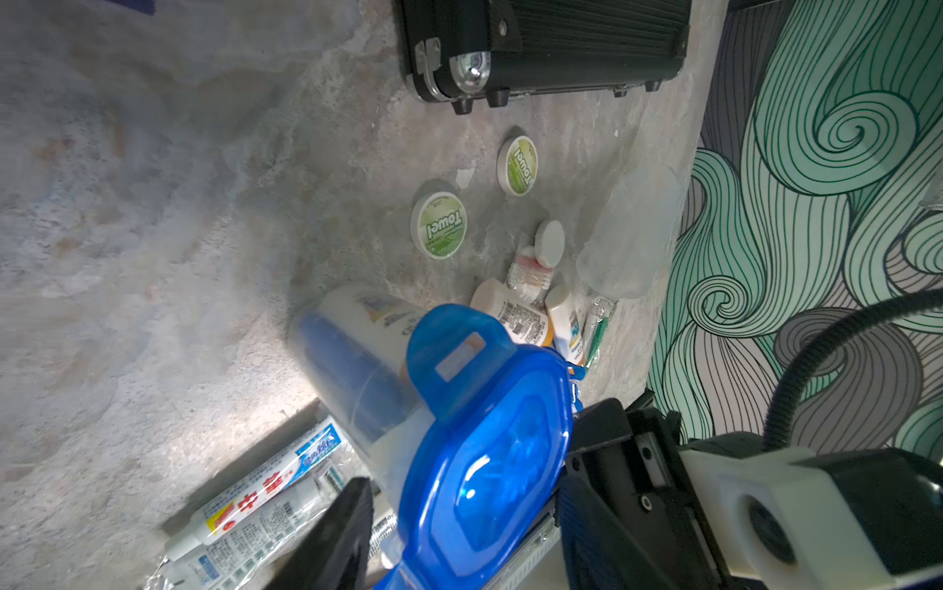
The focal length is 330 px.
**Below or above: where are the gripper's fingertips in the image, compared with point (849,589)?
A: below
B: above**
B

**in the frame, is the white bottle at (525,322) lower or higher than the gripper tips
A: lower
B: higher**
B

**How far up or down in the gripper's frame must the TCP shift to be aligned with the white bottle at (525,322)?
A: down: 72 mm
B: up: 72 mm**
A

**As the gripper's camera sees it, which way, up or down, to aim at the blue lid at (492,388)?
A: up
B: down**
A

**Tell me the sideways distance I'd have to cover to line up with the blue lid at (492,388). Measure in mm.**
Right: 9 mm.

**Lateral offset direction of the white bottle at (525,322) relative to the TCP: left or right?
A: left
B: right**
B

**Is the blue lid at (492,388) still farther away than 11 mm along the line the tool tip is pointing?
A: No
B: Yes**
B

